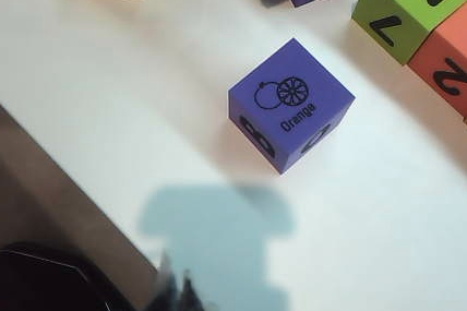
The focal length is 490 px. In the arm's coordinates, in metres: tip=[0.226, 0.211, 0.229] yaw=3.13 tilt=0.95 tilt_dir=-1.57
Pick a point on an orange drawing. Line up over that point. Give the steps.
Orange drawing: at (289, 99)
Spot straight below the gripper: (217, 301)
Error right in the image ≈ 0.040 m
Error up in the image ≈ 0.106 m
Image right, in the arm's axes = (cos(yaw), sin(yaw)) = (cos(3.13), sin(3.13)) = (-1.000, 0.012)
Image up, in the arm's axes = (-sin(yaw), cos(yaw)) = (-0.012, -1.000)
Move = error right * image right + error up * image up = 0.040 * (-1.000, 0.012) + 0.106 * (-0.012, -1.000) = (-0.041, -0.106) m
New position = tip + move = (0.226, 0.211) + (-0.041, -0.106) = (0.185, 0.105) m
Length of the move = sqrt((-0.041)^2 + (-0.106)^2) = 0.114 m
Lined up before the move (within 0.02 m)? 0.114 >= 0.02, so no
